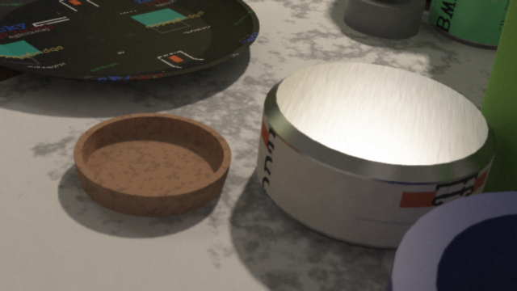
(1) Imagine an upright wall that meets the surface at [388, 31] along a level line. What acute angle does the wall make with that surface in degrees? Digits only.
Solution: 0
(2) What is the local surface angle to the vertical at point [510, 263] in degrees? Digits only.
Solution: 0
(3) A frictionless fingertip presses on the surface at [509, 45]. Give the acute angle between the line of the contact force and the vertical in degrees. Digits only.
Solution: 89
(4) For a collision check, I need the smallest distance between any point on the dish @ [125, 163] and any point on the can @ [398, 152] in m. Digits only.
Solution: 0.01
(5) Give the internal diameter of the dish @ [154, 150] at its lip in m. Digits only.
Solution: 0.05
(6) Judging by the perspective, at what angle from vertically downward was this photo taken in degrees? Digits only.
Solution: 59
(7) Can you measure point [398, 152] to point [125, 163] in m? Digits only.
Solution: 0.10
